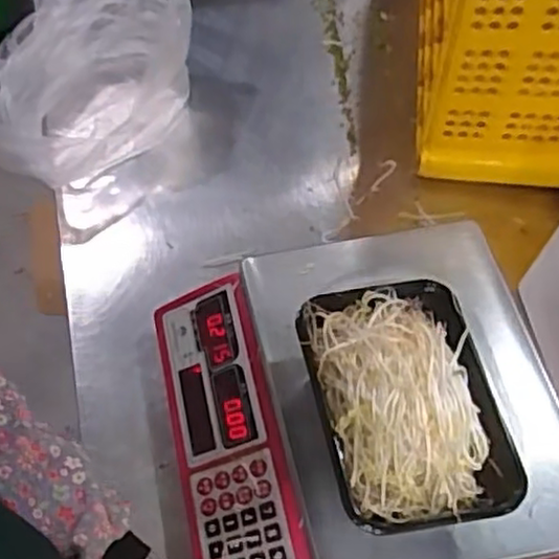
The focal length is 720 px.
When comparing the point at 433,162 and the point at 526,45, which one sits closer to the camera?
the point at 526,45

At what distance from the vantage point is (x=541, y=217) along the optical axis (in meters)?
0.843

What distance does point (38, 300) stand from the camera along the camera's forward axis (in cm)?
174.8

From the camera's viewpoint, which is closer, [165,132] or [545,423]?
[545,423]

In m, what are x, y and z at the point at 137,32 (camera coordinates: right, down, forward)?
(-0.175, -0.294, 0.883)

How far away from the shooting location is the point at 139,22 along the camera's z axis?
2.863 ft

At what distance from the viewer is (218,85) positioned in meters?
0.919

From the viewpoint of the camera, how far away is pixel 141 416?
0.674 m

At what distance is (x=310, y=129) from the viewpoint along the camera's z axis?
89.1cm

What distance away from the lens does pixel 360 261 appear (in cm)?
65.6

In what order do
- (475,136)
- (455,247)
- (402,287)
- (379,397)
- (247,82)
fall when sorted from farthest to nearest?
(247,82) → (475,136) → (455,247) → (402,287) → (379,397)

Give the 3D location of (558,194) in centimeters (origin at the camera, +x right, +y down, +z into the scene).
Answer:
(30.1, -8.9, 84.5)

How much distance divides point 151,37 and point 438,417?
60.6 centimetres

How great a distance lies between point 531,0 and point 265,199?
0.311 meters

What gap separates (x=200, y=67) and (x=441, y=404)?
590 mm

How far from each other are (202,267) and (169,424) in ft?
0.589

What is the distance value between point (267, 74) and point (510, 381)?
50.9cm

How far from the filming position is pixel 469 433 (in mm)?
506

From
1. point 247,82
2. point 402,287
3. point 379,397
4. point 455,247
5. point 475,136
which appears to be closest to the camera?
point 379,397

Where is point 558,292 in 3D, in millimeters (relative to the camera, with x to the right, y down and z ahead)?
(244, 15, 676)

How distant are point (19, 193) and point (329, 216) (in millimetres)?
1134

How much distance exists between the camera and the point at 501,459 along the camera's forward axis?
0.512 m

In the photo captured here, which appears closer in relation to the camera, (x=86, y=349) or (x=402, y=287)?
(x=402, y=287)
